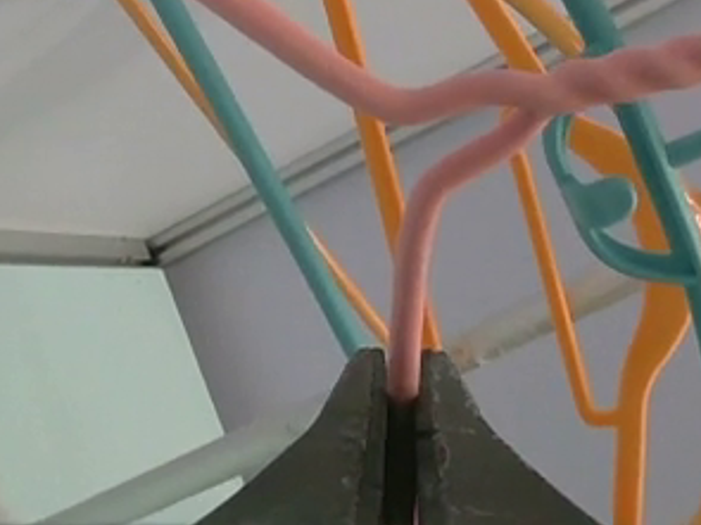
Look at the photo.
Between the spot at <428, 359> and the spot at <169, 431>, the greater distance from the camera belongs to the spot at <169, 431>.
Of the spot at <150, 483> and the spot at <409, 74>, the one sitting further away is the spot at <409, 74>.
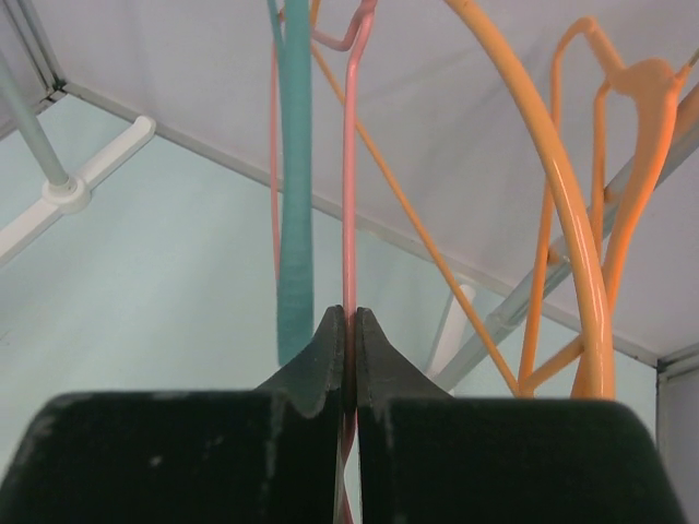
Between the spot at <655, 333> and the spot at <391, 64>, the greater distance from the camera belongs to the spot at <655, 333>.
Of the spot at <138, 185> and the spot at <38, 346>, the one sitting further away is the spot at <138, 185>.
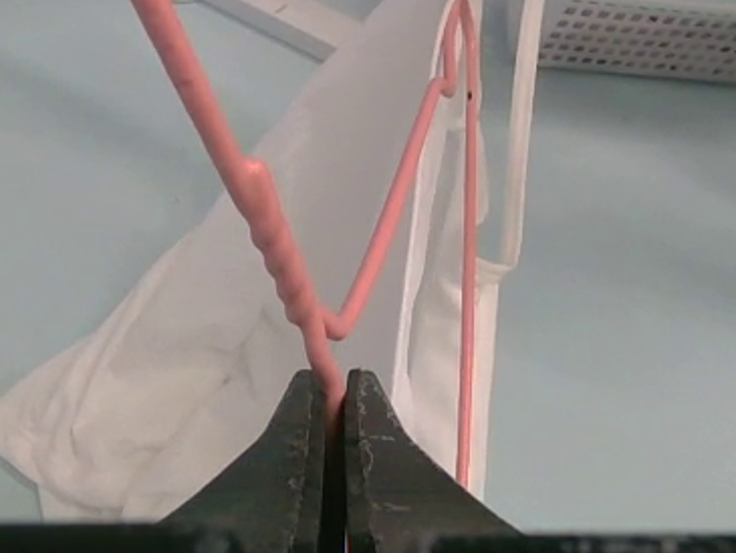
Between the spot at <47, 505> and the spot at <230, 257>, the greater distance from the camera belongs to the spot at <230, 257>.
Of the spot at <666, 132> and the spot at <21, 299>, the one sitting further away is the spot at <666, 132>.
